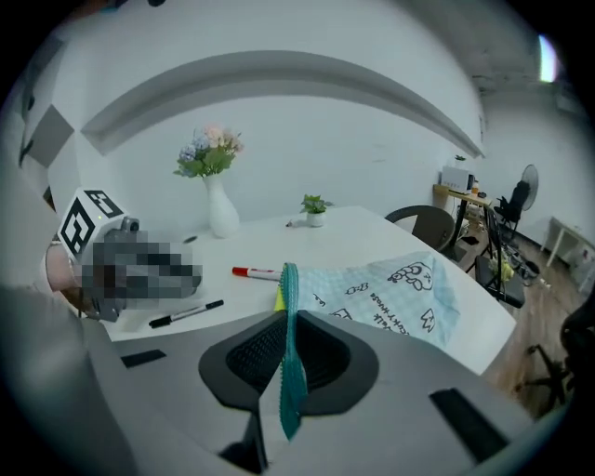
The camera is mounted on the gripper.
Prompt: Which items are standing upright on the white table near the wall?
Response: A vase of flowers and a small potted plant

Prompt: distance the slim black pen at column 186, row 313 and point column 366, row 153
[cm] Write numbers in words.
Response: one hundred eight centimetres

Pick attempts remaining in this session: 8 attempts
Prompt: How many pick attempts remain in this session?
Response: 8 attempts

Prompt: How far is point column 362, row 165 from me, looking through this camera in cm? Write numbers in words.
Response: seventy-eight centimetres

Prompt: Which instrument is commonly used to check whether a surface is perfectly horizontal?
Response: A spirit level

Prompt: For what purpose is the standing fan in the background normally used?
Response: It is normally used to circulate air and cool people in a room.

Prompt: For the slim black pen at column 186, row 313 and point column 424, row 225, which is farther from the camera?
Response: point column 424, row 225

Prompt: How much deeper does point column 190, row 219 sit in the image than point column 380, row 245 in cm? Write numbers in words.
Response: thirty-three centimetres

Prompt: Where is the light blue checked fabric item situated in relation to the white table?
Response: The light blue checked fabric item is lying on the white table.

